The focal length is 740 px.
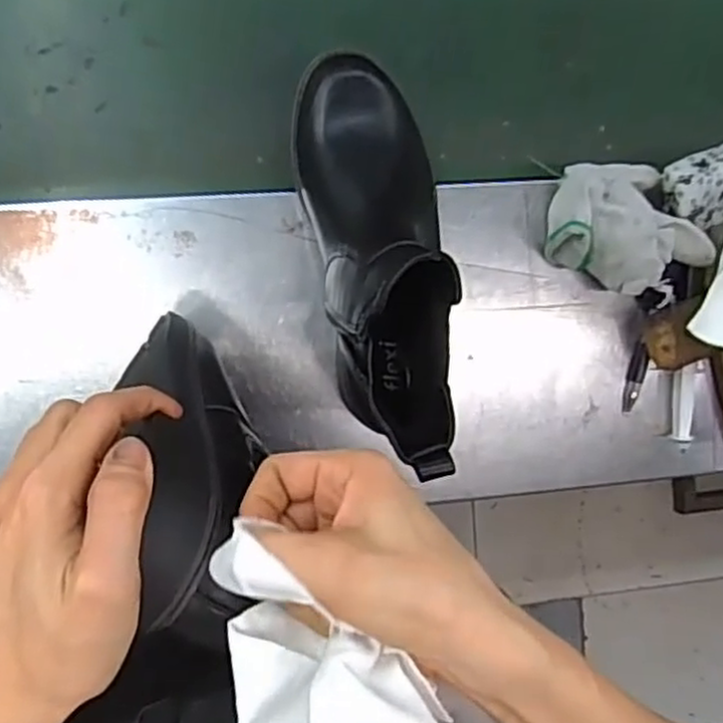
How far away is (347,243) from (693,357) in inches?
10.79

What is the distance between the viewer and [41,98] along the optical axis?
0.51 m

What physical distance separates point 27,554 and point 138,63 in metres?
0.39

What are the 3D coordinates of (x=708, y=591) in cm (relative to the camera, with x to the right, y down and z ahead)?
(70.4, 46.8, 150.1)

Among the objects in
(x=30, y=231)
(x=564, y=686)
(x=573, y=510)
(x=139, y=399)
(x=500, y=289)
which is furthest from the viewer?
(x=573, y=510)

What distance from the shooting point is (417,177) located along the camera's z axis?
1.594ft

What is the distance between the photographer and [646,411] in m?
0.56

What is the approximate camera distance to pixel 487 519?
4.570ft

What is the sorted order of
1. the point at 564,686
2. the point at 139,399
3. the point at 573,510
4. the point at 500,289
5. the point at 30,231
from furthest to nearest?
the point at 573,510, the point at 500,289, the point at 30,231, the point at 139,399, the point at 564,686

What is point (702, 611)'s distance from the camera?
1520 millimetres

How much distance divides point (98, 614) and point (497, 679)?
0.14m

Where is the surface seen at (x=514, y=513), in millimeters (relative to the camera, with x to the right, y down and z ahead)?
(287, 285, 1387)

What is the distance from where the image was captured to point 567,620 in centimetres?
143.5

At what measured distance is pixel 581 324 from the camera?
0.54 meters

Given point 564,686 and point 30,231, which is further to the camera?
point 30,231

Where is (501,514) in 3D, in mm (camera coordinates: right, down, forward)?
(263, 288, 1388)

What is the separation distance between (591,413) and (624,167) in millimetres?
181

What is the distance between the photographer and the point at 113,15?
1.683 feet

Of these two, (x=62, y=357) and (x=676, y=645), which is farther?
(x=676, y=645)

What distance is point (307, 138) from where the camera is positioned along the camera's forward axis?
1.533 ft

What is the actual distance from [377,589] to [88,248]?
1.107ft

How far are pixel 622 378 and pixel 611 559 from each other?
1010 mm

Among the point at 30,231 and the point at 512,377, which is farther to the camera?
the point at 512,377
